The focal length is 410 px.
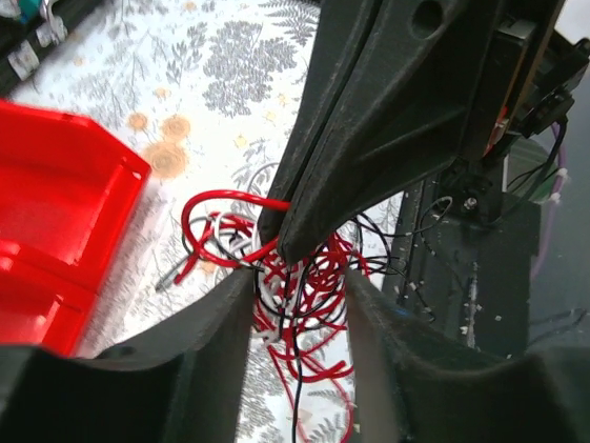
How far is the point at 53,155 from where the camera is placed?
361mm

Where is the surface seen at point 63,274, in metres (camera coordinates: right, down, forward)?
(-0.164, 0.037, 0.292)

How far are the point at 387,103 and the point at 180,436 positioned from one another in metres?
0.096

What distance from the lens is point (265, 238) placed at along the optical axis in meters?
0.138

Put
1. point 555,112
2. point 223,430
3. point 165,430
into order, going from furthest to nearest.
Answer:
1. point 555,112
2. point 223,430
3. point 165,430

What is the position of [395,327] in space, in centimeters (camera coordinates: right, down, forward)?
(2.2, 2.3, 8.9)

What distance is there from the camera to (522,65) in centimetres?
13.5

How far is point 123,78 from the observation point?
44.7 centimetres

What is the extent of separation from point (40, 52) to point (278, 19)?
0.886 ft

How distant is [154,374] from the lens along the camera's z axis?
0.164ft

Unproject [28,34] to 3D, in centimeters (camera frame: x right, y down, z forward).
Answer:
(-26.4, -18.5, 41.2)

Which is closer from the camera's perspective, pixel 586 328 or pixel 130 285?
pixel 130 285

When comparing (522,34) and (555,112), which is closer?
(522,34)

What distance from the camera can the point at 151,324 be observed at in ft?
1.095

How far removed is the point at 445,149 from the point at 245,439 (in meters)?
0.258

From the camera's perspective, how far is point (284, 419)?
31.3 cm

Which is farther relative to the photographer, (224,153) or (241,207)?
(224,153)

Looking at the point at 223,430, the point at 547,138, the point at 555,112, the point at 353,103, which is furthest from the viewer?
the point at 547,138

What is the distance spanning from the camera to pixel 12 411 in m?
0.031

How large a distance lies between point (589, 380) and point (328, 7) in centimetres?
12.0

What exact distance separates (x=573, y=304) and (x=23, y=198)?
1.710 feet

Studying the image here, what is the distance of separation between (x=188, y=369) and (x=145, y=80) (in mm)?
448

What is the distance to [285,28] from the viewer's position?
0.514m
